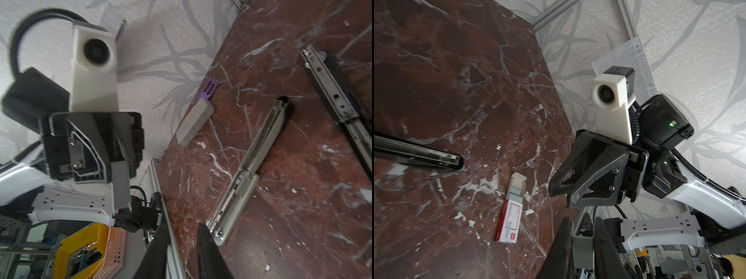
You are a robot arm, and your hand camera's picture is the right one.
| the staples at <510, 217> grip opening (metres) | 0.04 |
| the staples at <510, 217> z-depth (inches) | 13 |
